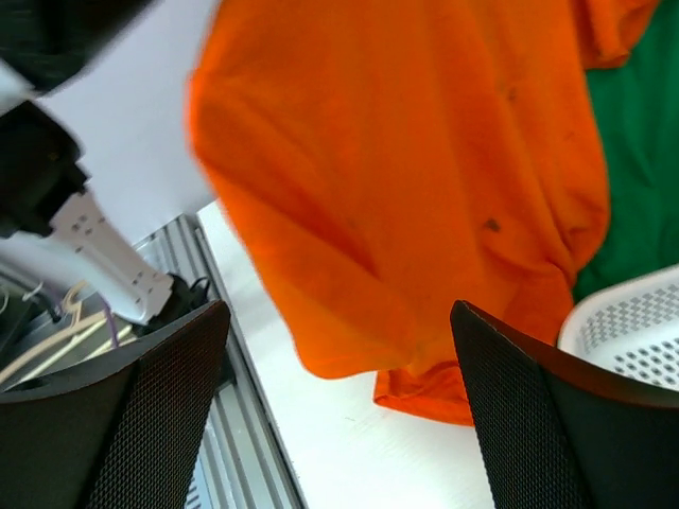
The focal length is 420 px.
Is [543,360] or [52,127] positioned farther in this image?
[52,127]

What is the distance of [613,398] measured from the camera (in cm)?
6.6

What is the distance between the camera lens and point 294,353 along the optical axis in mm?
568

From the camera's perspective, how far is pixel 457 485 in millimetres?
414

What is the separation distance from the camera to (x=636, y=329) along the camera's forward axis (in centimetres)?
42.2

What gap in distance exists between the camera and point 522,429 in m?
0.09

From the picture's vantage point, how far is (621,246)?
1.526 ft

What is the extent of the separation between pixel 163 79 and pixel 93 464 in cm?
71.7

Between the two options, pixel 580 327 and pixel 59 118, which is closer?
pixel 580 327

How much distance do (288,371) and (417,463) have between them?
0.20 meters

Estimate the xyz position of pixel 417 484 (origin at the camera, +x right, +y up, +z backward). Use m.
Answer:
(0.076, -0.235, -0.427)

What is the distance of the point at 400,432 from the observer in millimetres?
461

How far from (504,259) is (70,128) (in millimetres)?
664

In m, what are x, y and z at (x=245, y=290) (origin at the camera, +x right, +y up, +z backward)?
(-0.158, -0.052, -0.665)

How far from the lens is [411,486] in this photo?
427mm

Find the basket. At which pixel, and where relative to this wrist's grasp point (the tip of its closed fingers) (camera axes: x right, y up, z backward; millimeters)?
(637, 329), offset (303, -57, -273)

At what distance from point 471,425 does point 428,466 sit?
0.205 ft

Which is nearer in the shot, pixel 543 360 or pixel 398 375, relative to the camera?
pixel 543 360
